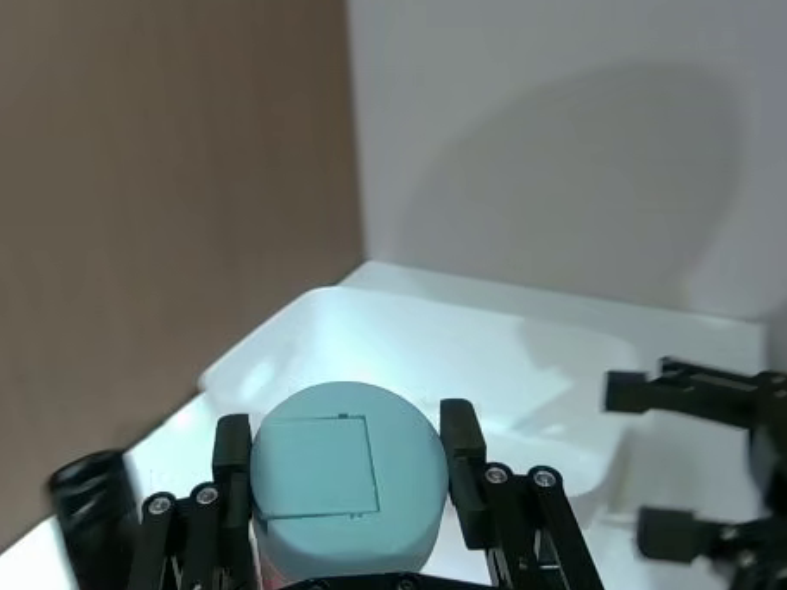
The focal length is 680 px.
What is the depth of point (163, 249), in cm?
64.0
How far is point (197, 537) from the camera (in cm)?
15.3
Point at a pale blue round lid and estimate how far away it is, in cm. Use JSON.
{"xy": [347, 463], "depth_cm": 16.8}
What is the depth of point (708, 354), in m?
0.692
